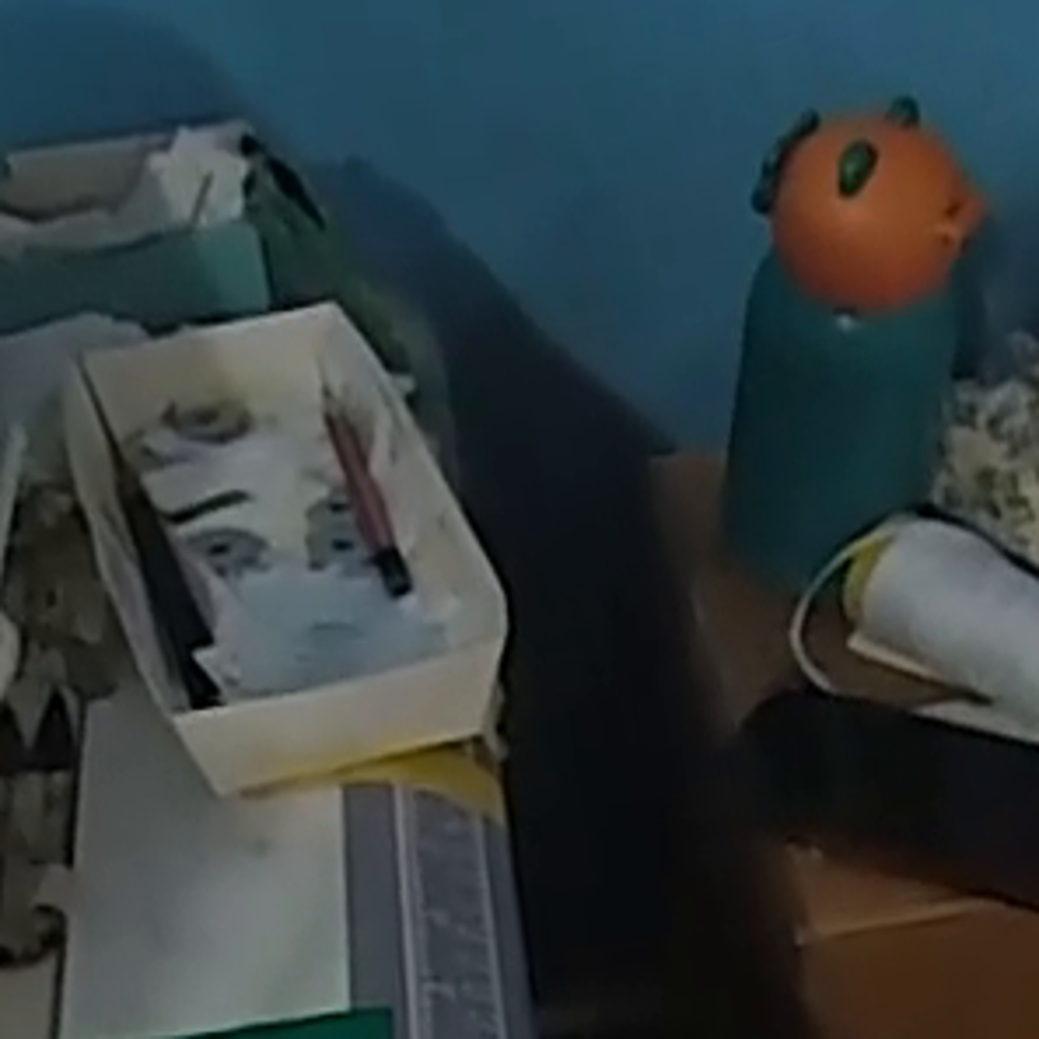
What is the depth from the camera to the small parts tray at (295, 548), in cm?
64.5
